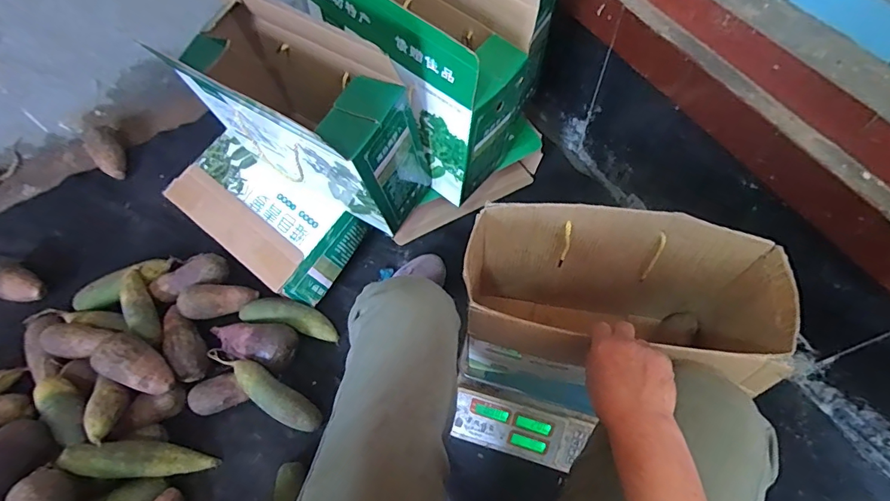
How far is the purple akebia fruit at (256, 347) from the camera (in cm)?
87.7
